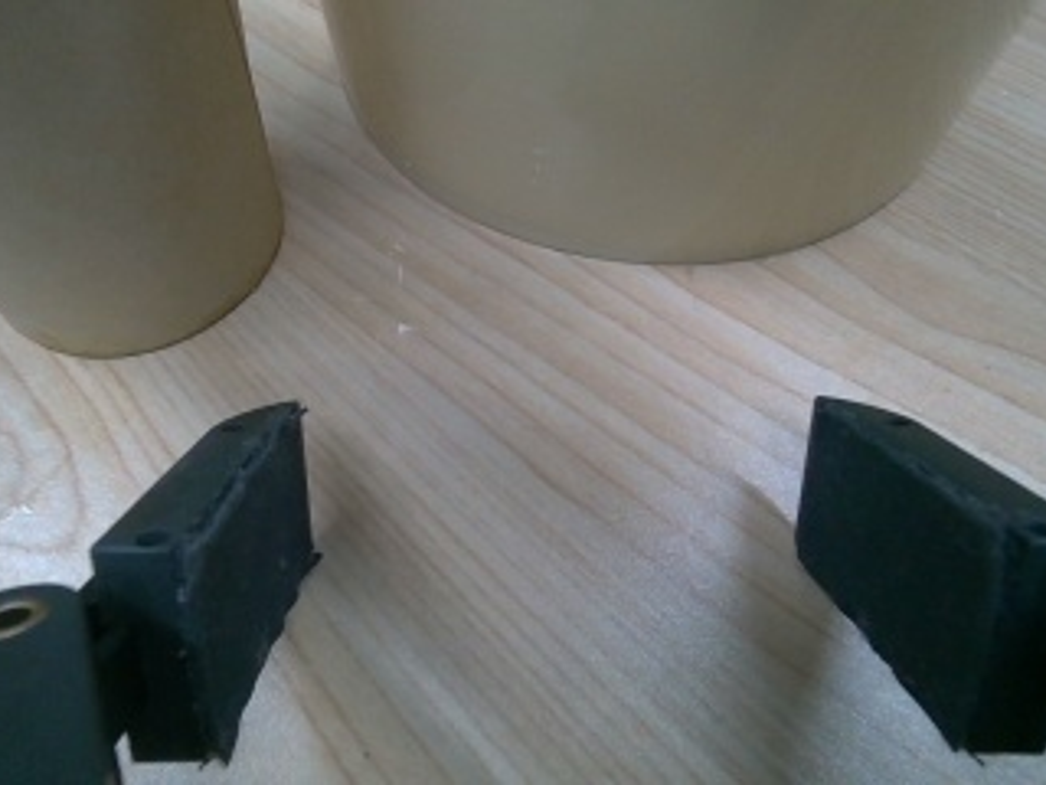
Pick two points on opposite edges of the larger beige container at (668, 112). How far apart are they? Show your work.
True size ≈ 10.6 cm
Edge pixels: (367, 132), (946, 132)
Apparent size = 946 - 367 = 579 px
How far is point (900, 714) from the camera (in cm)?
9.3
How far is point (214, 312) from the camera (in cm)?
12.1
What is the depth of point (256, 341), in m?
0.122
